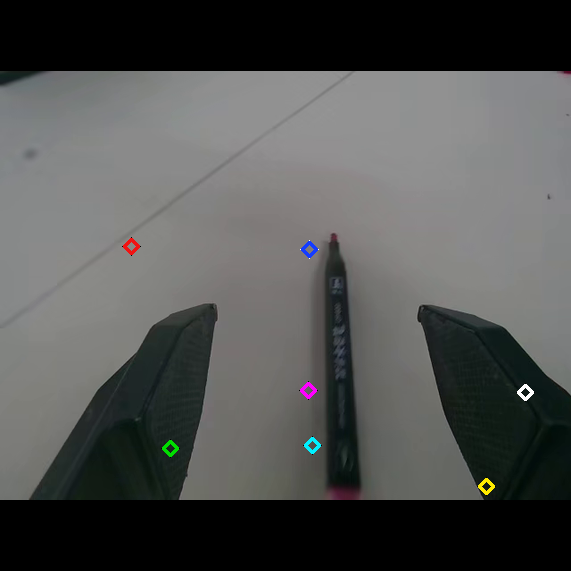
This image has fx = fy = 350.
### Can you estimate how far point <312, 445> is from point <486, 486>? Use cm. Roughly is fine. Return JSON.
{"value_cm": 7}

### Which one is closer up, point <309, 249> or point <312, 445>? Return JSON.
{"value": "point <312, 445>"}

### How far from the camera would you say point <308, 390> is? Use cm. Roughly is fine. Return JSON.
{"value_cm": 15}

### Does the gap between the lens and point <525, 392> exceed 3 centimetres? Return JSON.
{"value": true}

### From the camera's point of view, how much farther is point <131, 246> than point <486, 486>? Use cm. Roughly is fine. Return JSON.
{"value_cm": 12}

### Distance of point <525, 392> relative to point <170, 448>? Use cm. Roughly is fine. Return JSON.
{"value_cm": 7}

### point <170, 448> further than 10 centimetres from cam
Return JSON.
{"value": false}

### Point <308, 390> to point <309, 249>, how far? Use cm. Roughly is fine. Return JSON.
{"value_cm": 8}

